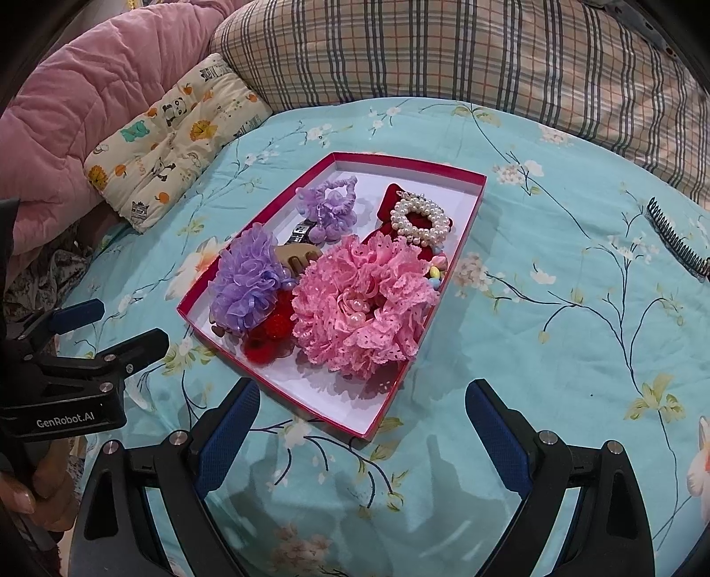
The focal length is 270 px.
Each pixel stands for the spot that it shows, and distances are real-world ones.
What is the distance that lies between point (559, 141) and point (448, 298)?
0.33 m

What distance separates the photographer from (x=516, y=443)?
0.220 feet

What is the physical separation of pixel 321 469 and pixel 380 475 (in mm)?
35

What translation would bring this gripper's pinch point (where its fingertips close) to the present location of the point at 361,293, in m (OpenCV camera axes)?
(0.000, -0.043, 0.021)

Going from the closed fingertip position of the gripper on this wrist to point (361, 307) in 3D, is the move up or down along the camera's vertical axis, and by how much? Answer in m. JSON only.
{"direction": "up", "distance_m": 0.034}

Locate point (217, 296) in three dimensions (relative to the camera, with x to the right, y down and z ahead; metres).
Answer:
(-0.100, -0.005, 0.174)

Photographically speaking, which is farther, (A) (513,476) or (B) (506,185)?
(B) (506,185)

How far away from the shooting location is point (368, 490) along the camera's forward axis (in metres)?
0.13

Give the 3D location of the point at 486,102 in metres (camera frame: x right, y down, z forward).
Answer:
(0.202, -0.321, 0.312)

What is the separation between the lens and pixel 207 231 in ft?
1.03

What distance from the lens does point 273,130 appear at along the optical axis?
422 mm

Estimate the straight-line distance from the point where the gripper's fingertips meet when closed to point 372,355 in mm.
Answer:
16

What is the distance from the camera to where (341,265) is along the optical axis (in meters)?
0.16

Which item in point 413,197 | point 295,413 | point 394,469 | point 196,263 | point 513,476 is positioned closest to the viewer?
point 513,476

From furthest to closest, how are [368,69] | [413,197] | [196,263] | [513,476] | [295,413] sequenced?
[368,69] > [196,263] > [413,197] > [295,413] > [513,476]

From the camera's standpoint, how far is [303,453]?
5.65 inches

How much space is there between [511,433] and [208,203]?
1.493 ft

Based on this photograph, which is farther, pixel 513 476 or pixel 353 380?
pixel 353 380

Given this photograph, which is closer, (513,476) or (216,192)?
(513,476)

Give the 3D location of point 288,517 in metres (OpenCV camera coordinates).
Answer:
(-0.042, 0.126, 0.122)

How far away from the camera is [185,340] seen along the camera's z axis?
8.39 inches

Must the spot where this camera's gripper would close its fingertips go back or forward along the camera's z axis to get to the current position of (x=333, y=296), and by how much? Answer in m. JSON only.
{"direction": "forward", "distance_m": 0.031}

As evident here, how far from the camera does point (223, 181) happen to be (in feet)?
1.28

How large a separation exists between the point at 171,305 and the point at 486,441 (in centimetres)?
29.9

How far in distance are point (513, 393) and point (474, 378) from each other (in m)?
0.03

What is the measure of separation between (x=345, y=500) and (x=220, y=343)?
0.16 metres

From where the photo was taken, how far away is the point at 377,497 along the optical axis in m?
0.12
